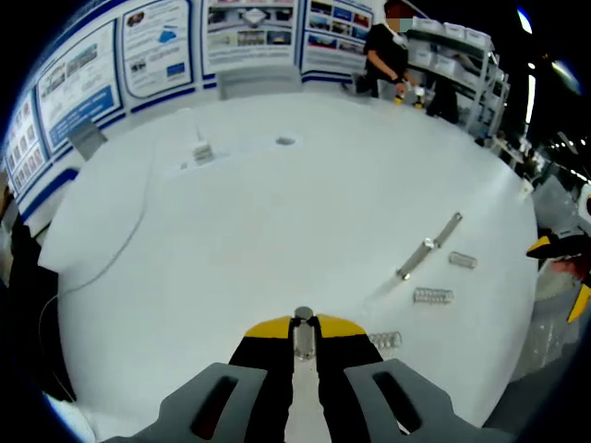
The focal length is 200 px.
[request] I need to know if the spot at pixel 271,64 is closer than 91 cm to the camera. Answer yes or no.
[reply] No.
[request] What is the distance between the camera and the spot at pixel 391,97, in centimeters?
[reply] 108.4 cm.
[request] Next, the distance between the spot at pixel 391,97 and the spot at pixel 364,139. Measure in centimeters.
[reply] 110.3 cm.
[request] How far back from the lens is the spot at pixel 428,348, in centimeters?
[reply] 13.5 cm.
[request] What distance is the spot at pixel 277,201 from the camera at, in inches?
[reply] 10.2 in.
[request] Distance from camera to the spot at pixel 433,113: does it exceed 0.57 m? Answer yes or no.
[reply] Yes.
